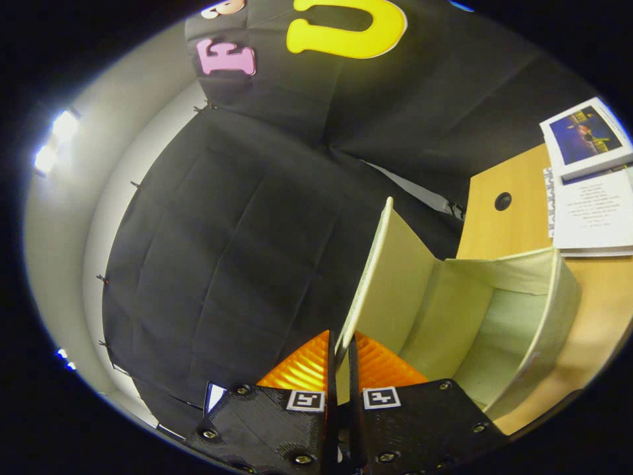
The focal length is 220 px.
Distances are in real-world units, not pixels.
| the spot at pixel 256,310 to the spot at pixel 277,208 dist | 0.50 m |
| spatial distance the spot at pixel 165,222 to the spot at pixel 335,233 | 0.83 m |
| distance from the spot at pixel 255,350 to the spot at pixel 224,212 | 0.70 m |
| depth of the spot at pixel 256,310 | 0.83 m |
| the spot at pixel 277,208 depth | 0.90 m |
| depth at the spot at pixel 165,222 | 0.88 m |
